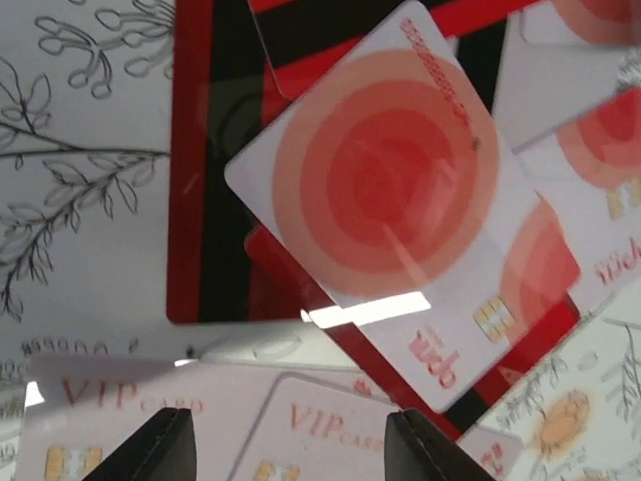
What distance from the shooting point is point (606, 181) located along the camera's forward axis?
14.1cm

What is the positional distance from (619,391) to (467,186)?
0.095m

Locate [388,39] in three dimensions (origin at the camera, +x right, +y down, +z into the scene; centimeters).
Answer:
(1.4, -4.1, 10.8)

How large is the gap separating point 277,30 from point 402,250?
0.056m

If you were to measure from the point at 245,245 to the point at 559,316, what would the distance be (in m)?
0.093

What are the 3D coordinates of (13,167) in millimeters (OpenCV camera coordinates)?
(-55, -13, 89)

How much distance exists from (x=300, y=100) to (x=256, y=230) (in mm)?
28

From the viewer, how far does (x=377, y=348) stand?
127 millimetres

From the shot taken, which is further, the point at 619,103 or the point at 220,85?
the point at 619,103

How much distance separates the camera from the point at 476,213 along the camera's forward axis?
0.127m

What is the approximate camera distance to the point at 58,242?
0.095m

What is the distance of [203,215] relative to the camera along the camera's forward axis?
103mm

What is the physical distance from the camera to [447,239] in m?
0.126

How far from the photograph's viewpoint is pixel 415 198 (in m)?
0.120

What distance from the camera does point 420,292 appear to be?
0.417 ft

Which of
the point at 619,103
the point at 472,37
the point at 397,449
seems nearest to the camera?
the point at 397,449

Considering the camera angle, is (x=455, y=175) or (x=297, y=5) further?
(x=455, y=175)

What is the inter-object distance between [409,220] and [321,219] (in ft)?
0.072

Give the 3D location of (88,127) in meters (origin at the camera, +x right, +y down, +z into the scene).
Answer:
(-0.043, -0.021, 0.092)

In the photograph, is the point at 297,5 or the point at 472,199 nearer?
the point at 297,5

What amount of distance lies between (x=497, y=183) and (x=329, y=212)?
0.043m

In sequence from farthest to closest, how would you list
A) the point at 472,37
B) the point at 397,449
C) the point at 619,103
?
the point at 619,103 > the point at 472,37 > the point at 397,449

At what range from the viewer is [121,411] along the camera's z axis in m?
0.108
